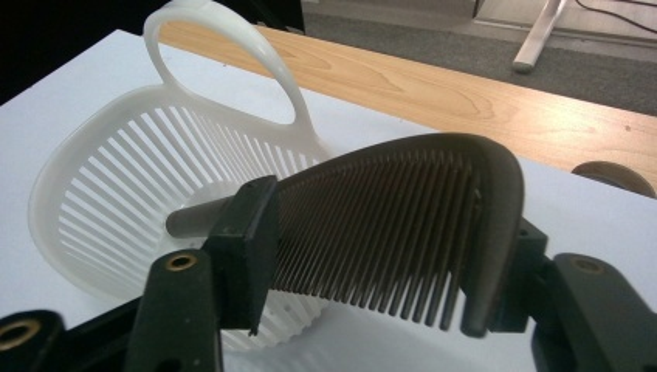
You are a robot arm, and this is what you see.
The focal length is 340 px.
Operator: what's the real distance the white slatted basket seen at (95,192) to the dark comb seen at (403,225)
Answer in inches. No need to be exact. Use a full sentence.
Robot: The distance from the white slatted basket seen at (95,192) to the dark comb seen at (403,225) is 7 in.
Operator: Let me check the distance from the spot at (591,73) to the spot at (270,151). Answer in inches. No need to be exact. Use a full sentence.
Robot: Going straight from the spot at (591,73) to the spot at (270,151) covers 55 in.
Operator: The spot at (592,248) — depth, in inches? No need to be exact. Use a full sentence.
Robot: The range from the camera to the spot at (592,248) is 7 in.
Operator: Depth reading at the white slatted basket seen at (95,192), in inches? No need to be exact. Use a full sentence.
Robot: Along the camera's viewing axis, the white slatted basket seen at (95,192) is 7 in out.
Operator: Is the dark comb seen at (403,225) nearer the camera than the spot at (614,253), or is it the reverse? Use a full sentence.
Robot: Of the dark comb seen at (403,225) and the spot at (614,253), the camera is closer to the dark comb seen at (403,225).
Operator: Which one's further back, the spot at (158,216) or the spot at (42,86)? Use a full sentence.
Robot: Looking at the spot at (158,216) and the spot at (42,86), the one further back is the spot at (42,86).
